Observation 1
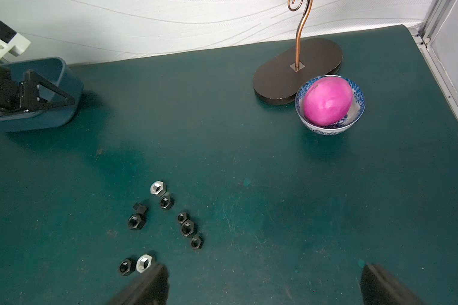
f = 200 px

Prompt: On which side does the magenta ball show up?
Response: Right.

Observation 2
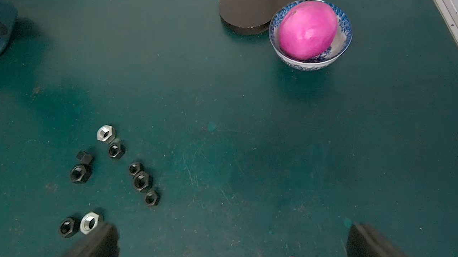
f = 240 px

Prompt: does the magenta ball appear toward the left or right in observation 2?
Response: Right.

